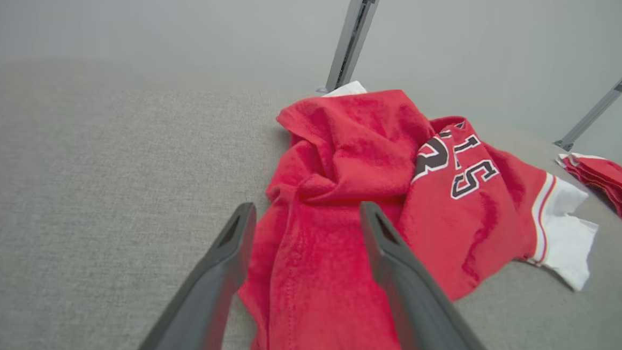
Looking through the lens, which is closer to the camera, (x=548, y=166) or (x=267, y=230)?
(x=267, y=230)

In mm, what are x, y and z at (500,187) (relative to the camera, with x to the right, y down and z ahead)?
(181, 12, 244)

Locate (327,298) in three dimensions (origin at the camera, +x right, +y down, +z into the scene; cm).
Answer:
(1.0, 7.7, 15.9)

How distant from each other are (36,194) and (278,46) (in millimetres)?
630

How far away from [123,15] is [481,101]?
3.439 feet

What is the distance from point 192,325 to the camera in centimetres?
5.8

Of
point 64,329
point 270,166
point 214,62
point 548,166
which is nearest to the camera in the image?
point 64,329

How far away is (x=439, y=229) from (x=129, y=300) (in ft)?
0.71

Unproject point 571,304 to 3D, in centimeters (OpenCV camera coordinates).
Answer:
(24.2, 12.0, 22.0)

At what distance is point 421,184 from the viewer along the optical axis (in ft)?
0.67

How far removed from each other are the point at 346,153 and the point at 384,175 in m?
0.03

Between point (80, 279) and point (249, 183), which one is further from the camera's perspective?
point (249, 183)

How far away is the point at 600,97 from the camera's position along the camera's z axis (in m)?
0.92

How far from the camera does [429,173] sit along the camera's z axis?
212mm

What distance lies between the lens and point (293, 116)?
0.853 feet

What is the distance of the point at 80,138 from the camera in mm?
232

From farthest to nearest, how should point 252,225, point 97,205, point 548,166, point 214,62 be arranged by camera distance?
point 214,62
point 548,166
point 97,205
point 252,225

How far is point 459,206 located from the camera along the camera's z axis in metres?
0.23

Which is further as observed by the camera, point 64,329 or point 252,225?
point 64,329

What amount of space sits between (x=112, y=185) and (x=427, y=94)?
0.87 m

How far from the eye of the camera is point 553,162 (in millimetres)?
456

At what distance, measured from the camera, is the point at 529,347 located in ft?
0.60

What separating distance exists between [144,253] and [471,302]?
9.57 inches
